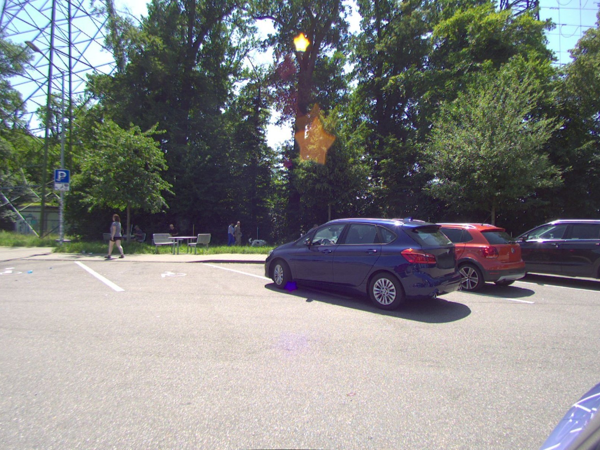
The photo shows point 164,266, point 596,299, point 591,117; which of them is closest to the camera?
point 596,299

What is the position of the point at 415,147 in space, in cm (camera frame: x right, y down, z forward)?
(773, -501, 2516)

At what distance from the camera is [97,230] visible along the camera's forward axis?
29.8m

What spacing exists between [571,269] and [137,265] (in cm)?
1225

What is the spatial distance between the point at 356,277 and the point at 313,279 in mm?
1060

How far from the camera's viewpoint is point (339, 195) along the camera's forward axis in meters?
18.4

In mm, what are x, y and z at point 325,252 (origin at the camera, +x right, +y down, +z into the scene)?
(501, 527, 7449)

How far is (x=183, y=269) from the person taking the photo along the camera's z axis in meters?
11.3

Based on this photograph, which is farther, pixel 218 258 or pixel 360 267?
pixel 218 258

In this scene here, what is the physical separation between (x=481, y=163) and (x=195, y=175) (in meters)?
17.7

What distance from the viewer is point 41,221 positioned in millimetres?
31251

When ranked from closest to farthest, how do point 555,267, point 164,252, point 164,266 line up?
point 555,267
point 164,266
point 164,252

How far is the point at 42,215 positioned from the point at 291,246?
37819 millimetres

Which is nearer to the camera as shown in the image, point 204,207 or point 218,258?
point 218,258

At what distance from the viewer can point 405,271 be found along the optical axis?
6.31 metres

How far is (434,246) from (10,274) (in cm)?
1073

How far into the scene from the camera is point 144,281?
8974 millimetres

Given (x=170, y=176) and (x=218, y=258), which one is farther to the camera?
(x=170, y=176)

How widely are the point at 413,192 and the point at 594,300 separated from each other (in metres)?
17.4

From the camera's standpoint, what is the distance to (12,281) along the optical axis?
28.8 ft

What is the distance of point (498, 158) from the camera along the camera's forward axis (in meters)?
15.9

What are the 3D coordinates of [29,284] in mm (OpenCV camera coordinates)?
(-6186, 1310, 8312)

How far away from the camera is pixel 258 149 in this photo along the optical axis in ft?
85.9
